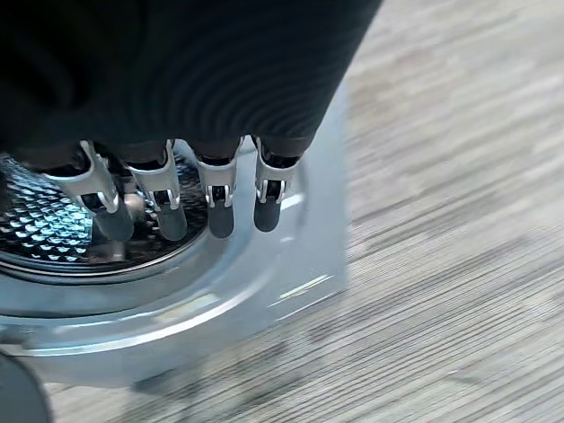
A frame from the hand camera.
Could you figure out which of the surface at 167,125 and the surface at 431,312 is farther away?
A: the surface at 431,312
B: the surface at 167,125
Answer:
A
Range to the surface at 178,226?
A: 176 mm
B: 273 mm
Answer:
A
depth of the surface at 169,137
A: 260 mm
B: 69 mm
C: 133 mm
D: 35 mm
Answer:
B
